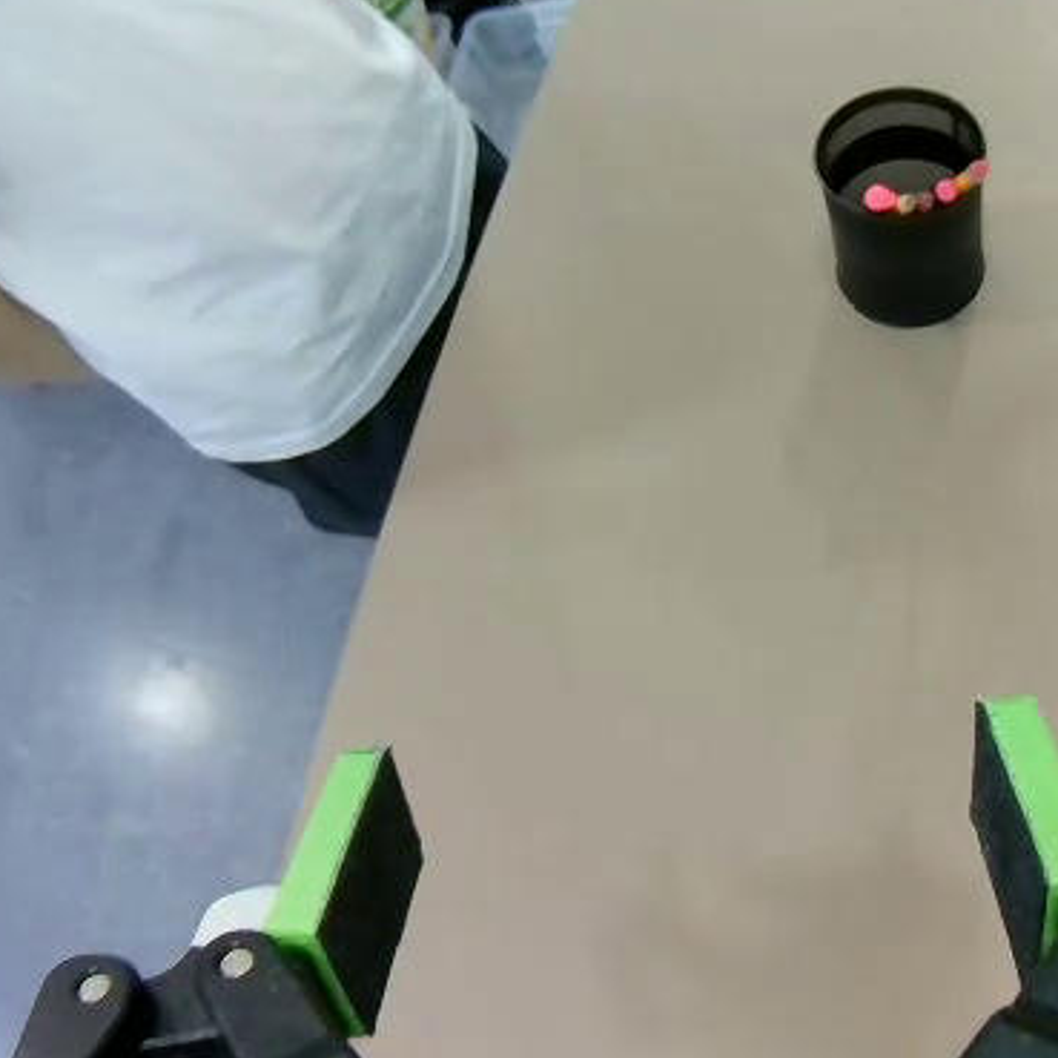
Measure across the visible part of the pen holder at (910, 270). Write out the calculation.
True span: about 12.4 cm
Opposite edges: (900, 90), (900, 325)
Apparent span = 325 - 90 = 235 px
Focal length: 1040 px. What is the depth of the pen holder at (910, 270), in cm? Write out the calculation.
Depth = focal length * true span / apparent span = 1040 * 12.4 / 235 = 54.9 cm
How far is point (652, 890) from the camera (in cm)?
46.2
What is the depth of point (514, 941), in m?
0.465
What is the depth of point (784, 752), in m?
0.475
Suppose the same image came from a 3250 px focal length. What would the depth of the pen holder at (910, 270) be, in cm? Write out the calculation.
Depth = focal length * true span / apparent span = 3250 * 12.4 / 235 = 171.5 cm
